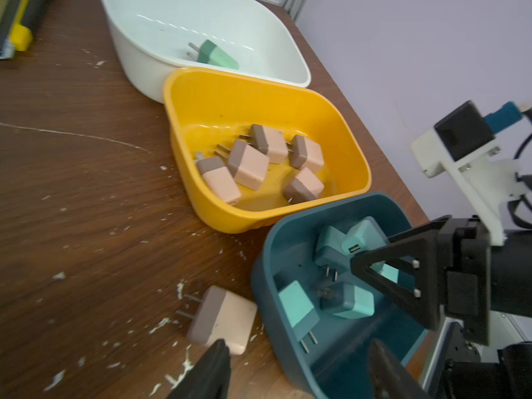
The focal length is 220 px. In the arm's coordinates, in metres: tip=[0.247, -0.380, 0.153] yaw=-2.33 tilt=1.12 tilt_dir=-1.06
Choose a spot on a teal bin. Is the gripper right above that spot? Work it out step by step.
Teal bin: at (329, 371)
Spot straight below the gripper: (214, 357)
Error right in the picture ≈ 0.114 m
Error up in the picture ≈ -0.010 m
Picture right, in the arm's axes = (cos(yaw), sin(yaw)) = (cos(-2.33), sin(-2.33)) = (-0.688, -0.725)
Picture up, in the arm's axes = (-sin(yaw), cos(yaw)) = (0.725, -0.688)
Move = error right * picture right + error up * picture up = 0.114 * (-0.688, -0.725) + (-0.010) * (0.725, -0.688) = (-0.086, -0.076) m
Target = tip + move = (0.247, -0.380) + (-0.086, -0.076) = (0.161, -0.456) m
Length of the move = sqrt((-0.086)^2 + (-0.076)^2) = 0.115 m
Lined up (within 0.02 m)? 0.115 >= 0.02, so no
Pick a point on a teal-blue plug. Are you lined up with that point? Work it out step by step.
Teal-blue plug: at (303, 316)
Spot straight below the gripper: (214, 357)
Error right in the picture ≈ 0.068 m
Error up in the picture ≈ 0.031 m
Picture right, in the arm's axes = (cos(yaw), sin(yaw)) = (cos(-2.33), sin(-2.33)) = (-0.688, -0.725)
Picture up, in the arm's axes = (-sin(yaw), cos(yaw)) = (0.725, -0.688)
Move = error right * picture right + error up * picture up = 0.068 * (-0.688, -0.725) + 0.031 * (0.725, -0.688) = (-0.024, -0.071) m
Target = tip + move = (0.247, -0.380) + (-0.024, -0.071) = (0.223, -0.451) m
Length of the move = sqrt((-0.024)^2 + (-0.071)^2) = 0.075 m
Lined up (within 0.02 m)? 0.075 >= 0.02, so no
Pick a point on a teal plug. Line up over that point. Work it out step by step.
Teal plug: at (347, 301)
Spot straight below the gripper: (214, 357)
Error right in the picture ≈ 0.113 m
Error up in the picture ≈ 0.047 m
Picture right, in the arm's axes = (cos(yaw), sin(yaw)) = (cos(-2.33), sin(-2.33)) = (-0.688, -0.725)
Picture up, in the arm's axes = (-sin(yaw), cos(yaw)) = (0.725, -0.688)
Move = error right * picture right + error up * picture up = 0.113 * (-0.688, -0.725) + 0.047 * (0.725, -0.688) = (-0.044, -0.114) m
Target = tip + move = (0.247, -0.380) + (-0.044, -0.114) = (0.203, -0.494) m
Length of the move = sqrt((-0.044)^2 + (-0.114)^2) = 0.122 m
Lined up to begin with (within 0.02 m)? 0.122 >= 0.02, so no
